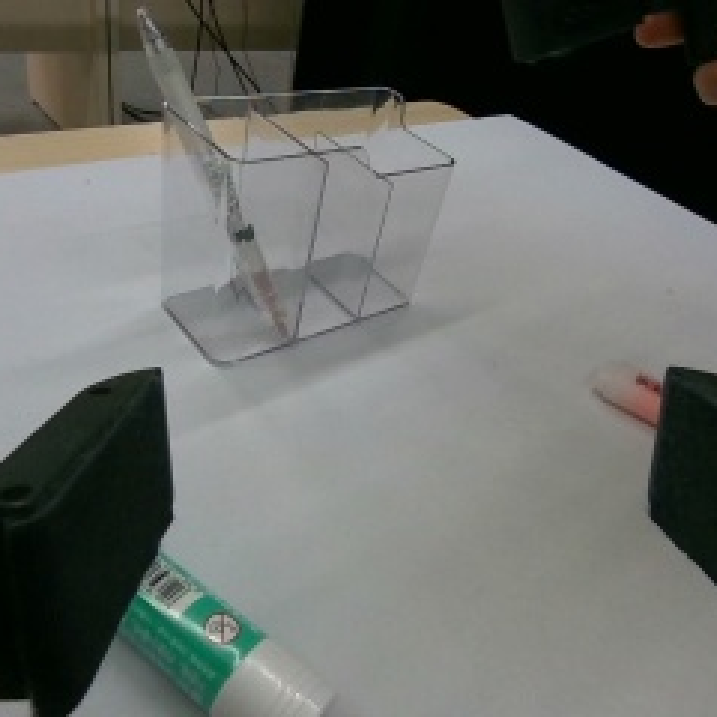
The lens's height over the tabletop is 200mm.
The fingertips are 125mm off the tabletop.
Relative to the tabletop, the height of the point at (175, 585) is 24mm.
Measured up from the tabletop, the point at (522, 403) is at 0mm.
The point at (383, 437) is 0mm above the tabletop.
